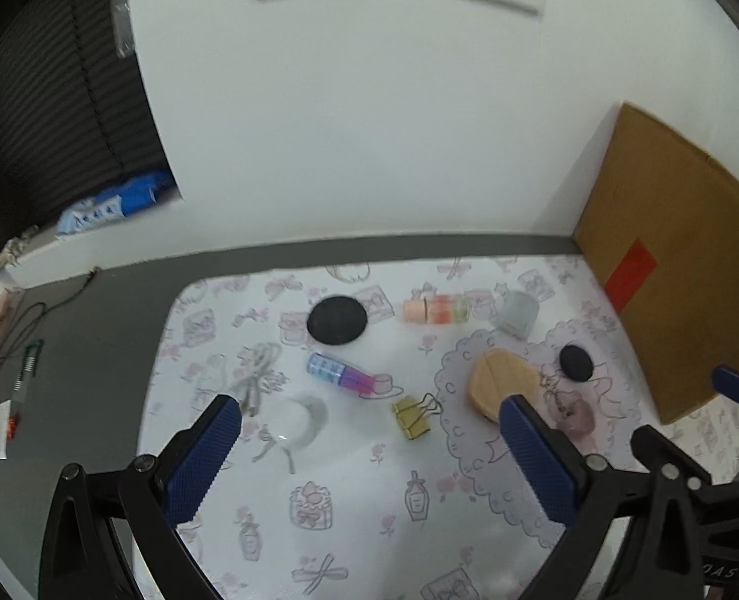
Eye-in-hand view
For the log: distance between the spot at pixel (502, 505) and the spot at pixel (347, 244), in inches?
It comes to 12.2 inches.
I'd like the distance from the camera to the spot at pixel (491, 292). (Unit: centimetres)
30.7 centimetres, roughly.
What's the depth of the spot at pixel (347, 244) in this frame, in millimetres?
Somewhere near 356 millimetres.
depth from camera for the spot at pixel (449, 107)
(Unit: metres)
It's 0.244 metres away.
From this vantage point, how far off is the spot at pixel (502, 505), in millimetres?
Looks like 180 millimetres.
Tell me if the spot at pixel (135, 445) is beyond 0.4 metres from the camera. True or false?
false
